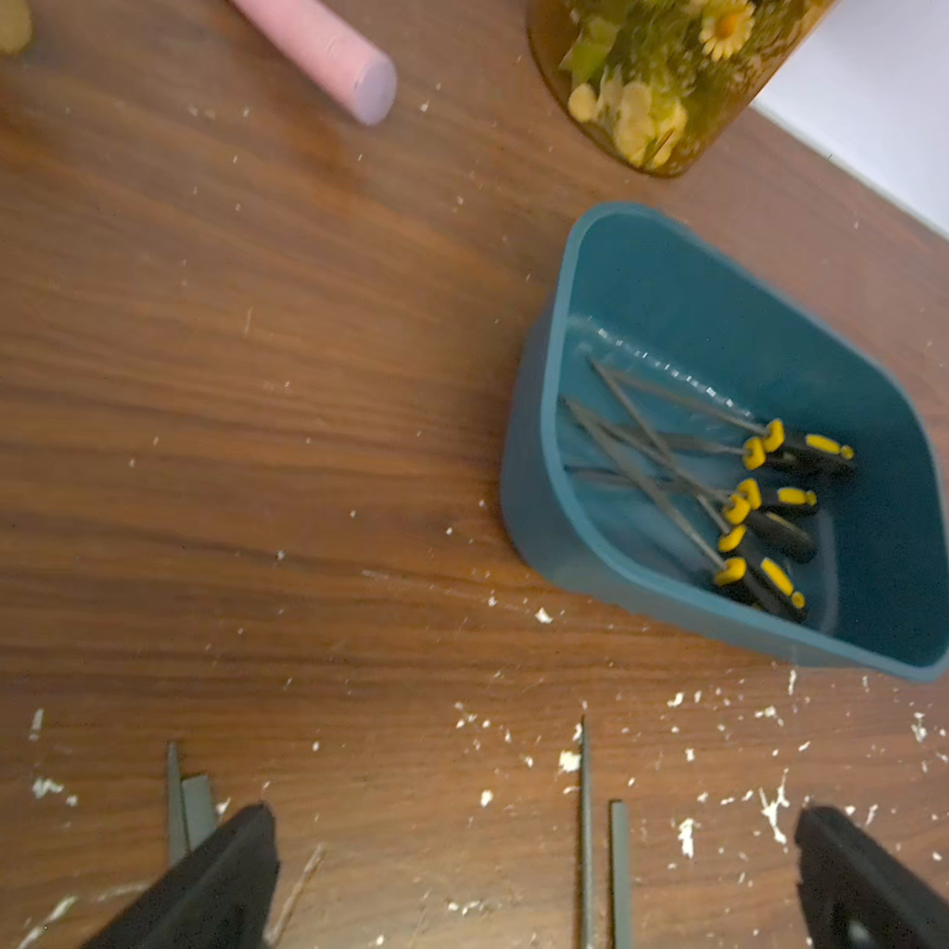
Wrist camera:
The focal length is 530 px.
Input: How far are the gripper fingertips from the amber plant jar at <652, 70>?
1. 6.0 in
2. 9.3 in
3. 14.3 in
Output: 3
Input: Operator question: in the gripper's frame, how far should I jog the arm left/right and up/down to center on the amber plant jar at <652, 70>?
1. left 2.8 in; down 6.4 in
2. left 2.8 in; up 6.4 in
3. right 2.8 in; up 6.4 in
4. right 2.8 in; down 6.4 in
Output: 3
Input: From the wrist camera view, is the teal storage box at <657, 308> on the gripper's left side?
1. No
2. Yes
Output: 1
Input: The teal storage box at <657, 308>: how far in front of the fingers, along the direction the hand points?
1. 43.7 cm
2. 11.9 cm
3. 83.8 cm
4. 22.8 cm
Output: 4
